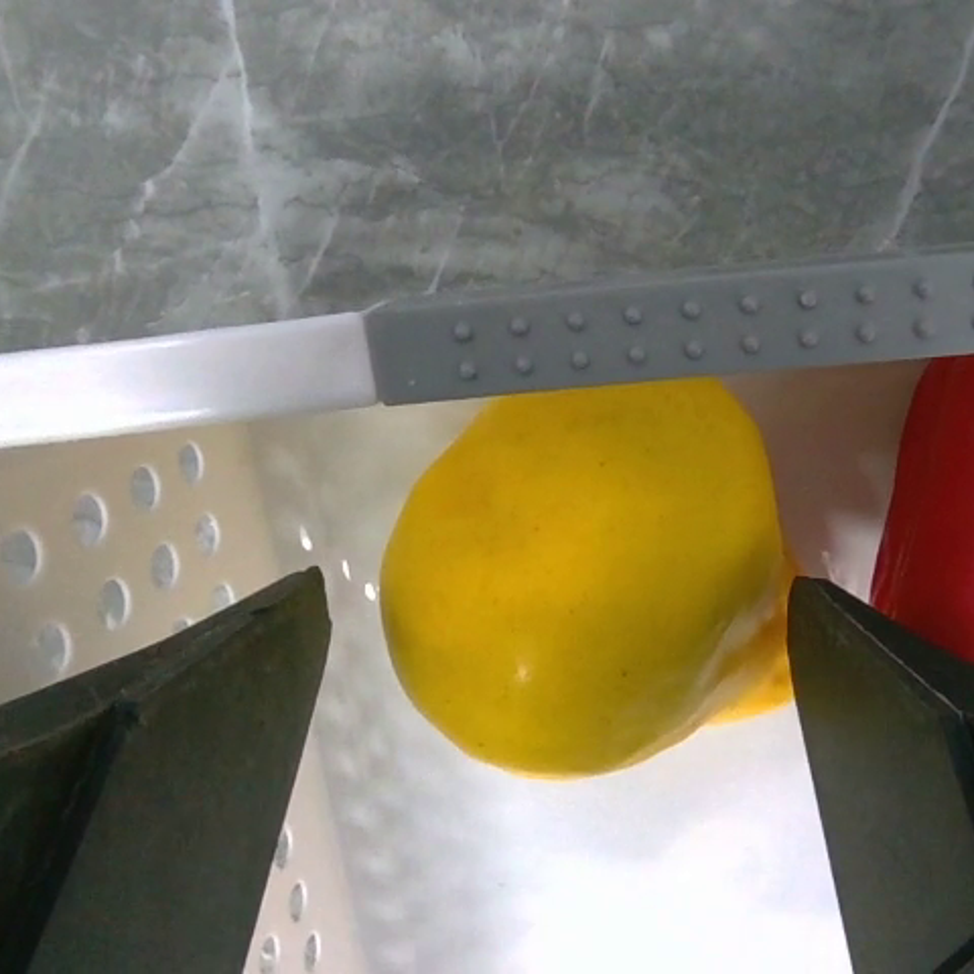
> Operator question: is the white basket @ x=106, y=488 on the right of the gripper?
no
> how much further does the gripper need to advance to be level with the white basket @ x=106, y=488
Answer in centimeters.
0.8 cm
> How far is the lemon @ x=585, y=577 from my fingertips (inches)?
0.9 in
